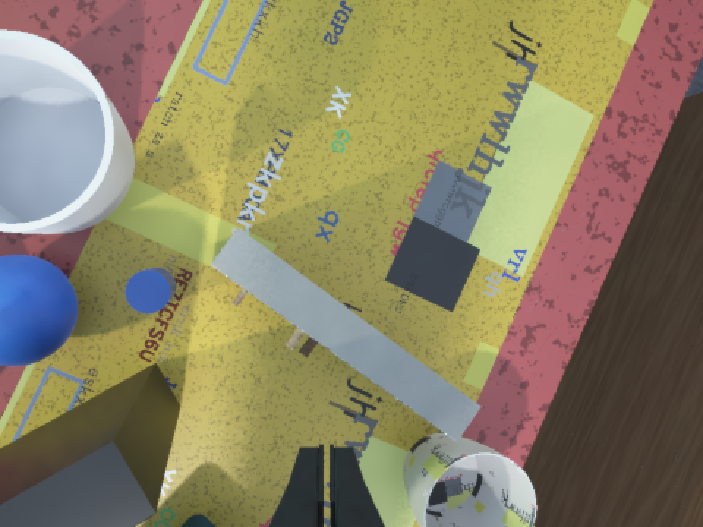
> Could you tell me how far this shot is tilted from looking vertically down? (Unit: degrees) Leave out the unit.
14
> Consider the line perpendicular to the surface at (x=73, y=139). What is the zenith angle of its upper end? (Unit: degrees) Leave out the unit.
0
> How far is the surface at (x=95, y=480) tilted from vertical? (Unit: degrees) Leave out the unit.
90
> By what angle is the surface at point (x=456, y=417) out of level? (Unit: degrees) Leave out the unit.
0
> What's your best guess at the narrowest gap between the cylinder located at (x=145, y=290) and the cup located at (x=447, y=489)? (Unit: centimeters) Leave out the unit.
19.6
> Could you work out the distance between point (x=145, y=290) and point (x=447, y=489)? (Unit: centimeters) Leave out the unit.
26.1
